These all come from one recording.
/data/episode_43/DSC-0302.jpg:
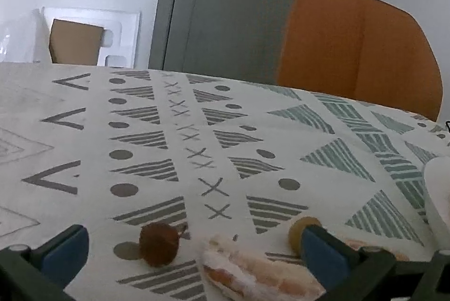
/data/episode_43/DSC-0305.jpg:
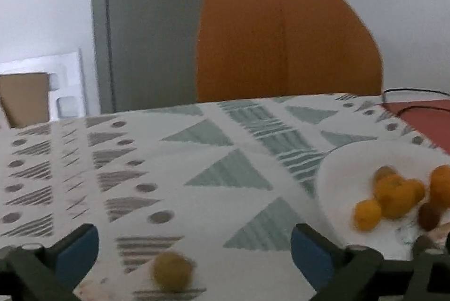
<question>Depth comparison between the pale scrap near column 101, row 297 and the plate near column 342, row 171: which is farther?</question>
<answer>The plate.</answer>
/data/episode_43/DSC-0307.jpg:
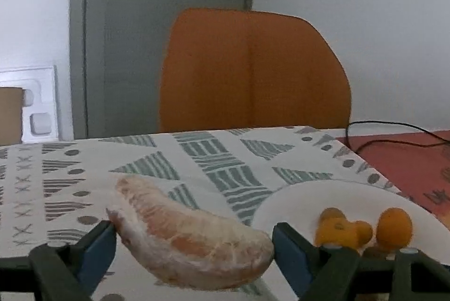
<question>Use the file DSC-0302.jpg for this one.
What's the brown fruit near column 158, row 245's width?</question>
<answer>Approx. 0.022 m.</answer>
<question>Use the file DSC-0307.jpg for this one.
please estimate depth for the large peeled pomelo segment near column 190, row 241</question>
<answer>Approx. 0.129 m.</answer>
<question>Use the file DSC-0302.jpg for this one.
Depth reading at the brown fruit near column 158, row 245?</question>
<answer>Approx. 0.186 m.</answer>
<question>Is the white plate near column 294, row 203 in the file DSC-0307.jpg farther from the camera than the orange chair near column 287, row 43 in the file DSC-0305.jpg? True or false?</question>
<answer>False.</answer>
